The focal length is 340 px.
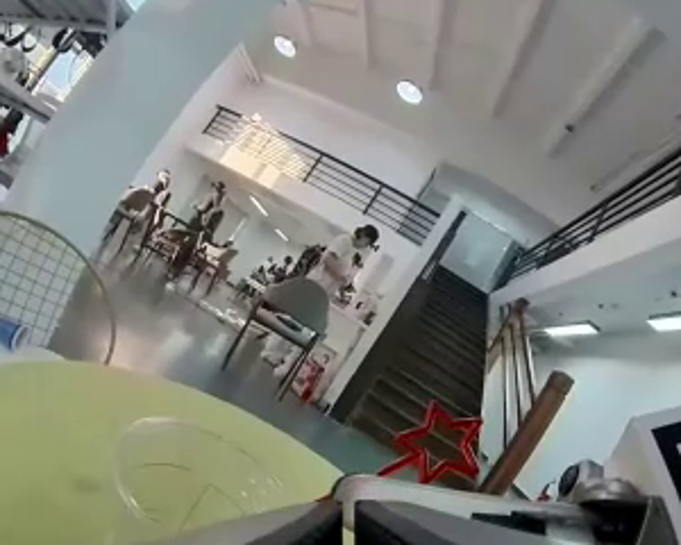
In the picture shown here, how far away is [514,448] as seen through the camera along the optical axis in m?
2.212

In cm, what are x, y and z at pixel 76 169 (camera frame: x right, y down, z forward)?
(-72.3, -31.2, 81.7)

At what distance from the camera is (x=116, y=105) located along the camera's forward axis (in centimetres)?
83.8

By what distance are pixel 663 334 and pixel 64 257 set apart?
465.3 centimetres

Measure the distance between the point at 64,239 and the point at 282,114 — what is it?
5.268 metres

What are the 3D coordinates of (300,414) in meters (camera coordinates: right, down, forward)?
(-0.271, 0.945, 2.146)

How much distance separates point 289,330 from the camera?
2268 millimetres

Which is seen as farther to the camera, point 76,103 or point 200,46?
point 200,46

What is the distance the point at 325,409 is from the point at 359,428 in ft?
1.058

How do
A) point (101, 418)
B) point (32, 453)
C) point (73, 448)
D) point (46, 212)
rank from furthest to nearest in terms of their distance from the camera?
point (46, 212) → point (101, 418) → point (73, 448) → point (32, 453)

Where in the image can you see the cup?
[178,466]

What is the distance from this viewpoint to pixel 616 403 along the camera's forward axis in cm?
283.8

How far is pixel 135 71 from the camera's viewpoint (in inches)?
32.91

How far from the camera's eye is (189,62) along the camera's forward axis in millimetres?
955

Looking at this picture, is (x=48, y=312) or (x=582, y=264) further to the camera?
(x=582, y=264)

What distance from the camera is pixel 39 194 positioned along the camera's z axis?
761 millimetres

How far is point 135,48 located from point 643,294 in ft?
13.434

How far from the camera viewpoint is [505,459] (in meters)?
2.202
